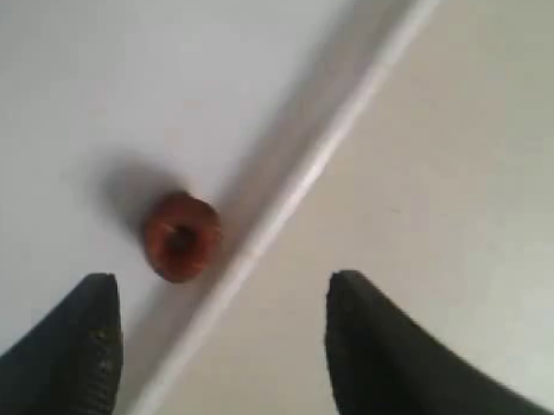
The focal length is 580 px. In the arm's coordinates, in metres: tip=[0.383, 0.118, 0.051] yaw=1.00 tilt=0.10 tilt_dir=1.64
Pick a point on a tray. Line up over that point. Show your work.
Tray: at (67, 56)
Spot straight below the gripper: (206, 210)
Error right in the image ~ -0.040 m
Error up in the image ~ 0.043 m
Image right, in the arm's axes = (cos(yaw), sin(yaw)) = (cos(1.00), sin(1.00)) = (0.540, 0.841)
Image up, in the arm's axes = (-sin(yaw), cos(yaw)) = (-0.841, 0.540)
Move = error right * image right + error up * image up = -0.040 * (0.540, 0.841) + 0.043 * (-0.841, 0.540) = (-0.058, -0.010) m
Target = tip + move = (0.383, 0.118) + (-0.058, -0.010) = (0.325, 0.108) m
Distance to move = sqrt((-0.058)**2 + (-0.010)**2) = 0.059 m
Lined up before moving (within 0.02 m)? 0.059 >= 0.02, so no
